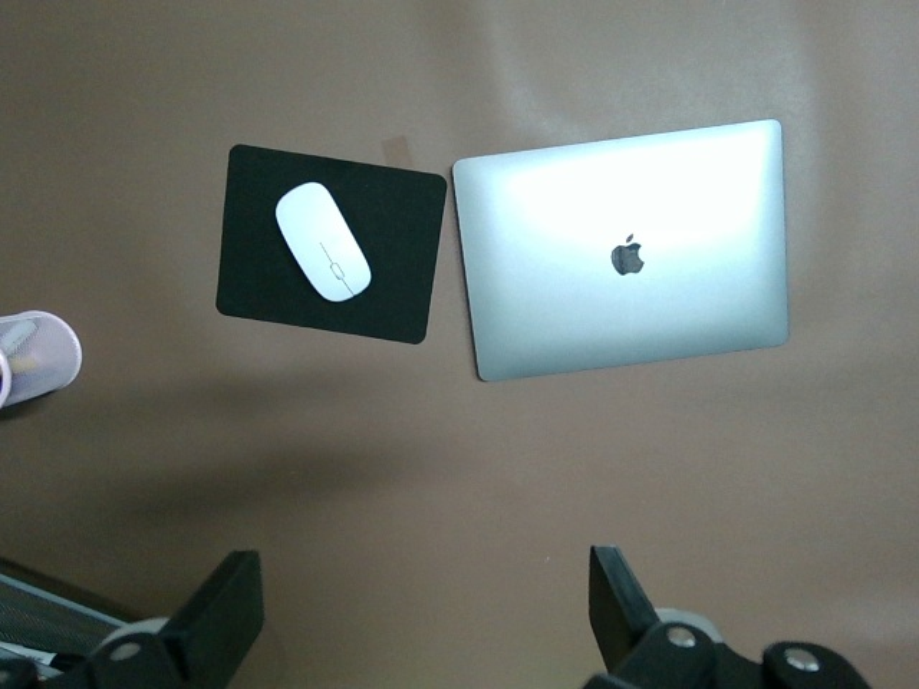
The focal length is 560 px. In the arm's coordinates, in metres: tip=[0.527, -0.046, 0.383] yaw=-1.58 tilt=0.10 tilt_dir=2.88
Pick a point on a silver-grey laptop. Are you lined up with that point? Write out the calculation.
Silver-grey laptop: pixel (621, 251)
Spot straight below the gripper: (462, 342)
Gap right in the picture ≈ 0.151 m
Gap up in the picture ≈ 0.084 m
Picture right, in the arm's axes = (cos(yaw), sin(yaw)) = (cos(-1.58), sin(-1.58)) = (-0.009, -1.000)
Picture up, in the arm's axes = (-sin(yaw), cos(yaw)) = (1.000, -0.009)
Move = gap right × picture right + gap up × picture up = 0.151 × (-0.009, -1.000) + 0.084 × (1.000, -0.009) = (0.083, -0.152) m
Target = tip + move = (0.527, -0.046) + (0.083, -0.152) = (0.610, -0.198) m
Length of the move = √(0.083² + (-0.152)²) = 0.173 m
Lined up (within 0.02 m)? 0.173 ≥ 0.02, so no
